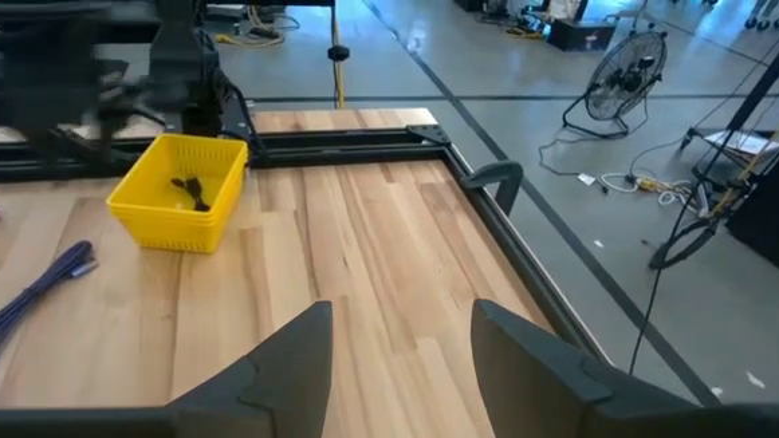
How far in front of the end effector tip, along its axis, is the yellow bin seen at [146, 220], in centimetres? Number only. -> 34.2
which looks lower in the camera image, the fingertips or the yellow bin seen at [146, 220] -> the fingertips
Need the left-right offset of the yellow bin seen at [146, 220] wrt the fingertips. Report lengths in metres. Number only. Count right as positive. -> -0.244
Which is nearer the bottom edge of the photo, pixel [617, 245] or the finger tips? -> the finger tips
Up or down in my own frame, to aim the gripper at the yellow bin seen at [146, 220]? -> down
